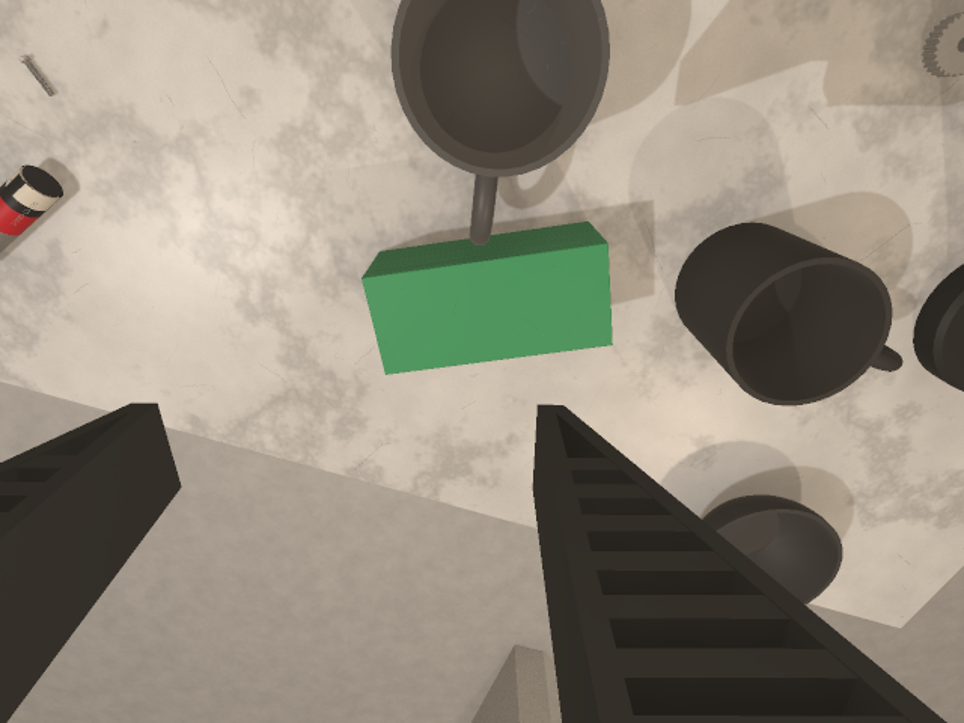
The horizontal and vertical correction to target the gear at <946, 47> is 9.9 in to the right and 3.1 in up.
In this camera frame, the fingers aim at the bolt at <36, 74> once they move up.
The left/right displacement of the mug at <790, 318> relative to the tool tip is 8.2 in to the right.
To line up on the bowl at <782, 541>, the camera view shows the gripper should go down.
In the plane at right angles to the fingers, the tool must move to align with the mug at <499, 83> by 1.2 in to the right and 2.5 in up.
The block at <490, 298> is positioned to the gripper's right.
